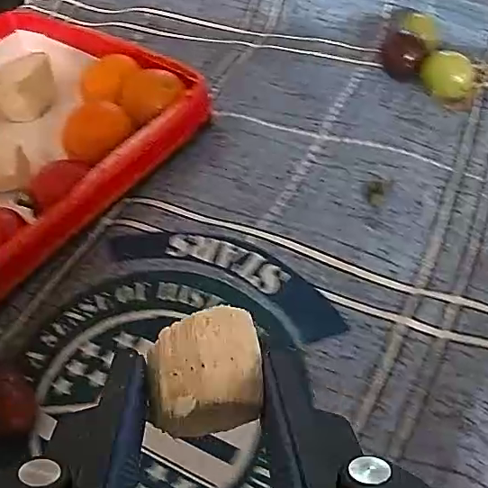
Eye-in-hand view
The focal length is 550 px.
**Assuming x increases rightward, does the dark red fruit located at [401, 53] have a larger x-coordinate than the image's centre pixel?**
yes

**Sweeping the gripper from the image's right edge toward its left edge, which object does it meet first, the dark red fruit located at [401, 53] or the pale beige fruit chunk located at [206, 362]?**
the dark red fruit

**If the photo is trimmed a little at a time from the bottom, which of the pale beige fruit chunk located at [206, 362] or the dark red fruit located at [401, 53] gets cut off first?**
the pale beige fruit chunk

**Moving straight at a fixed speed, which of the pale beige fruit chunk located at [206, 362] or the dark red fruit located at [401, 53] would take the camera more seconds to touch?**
the dark red fruit

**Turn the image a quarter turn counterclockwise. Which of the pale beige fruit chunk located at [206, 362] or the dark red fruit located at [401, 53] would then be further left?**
the dark red fruit

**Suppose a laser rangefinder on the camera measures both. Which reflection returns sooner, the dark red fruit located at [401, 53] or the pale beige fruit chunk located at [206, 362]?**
the pale beige fruit chunk

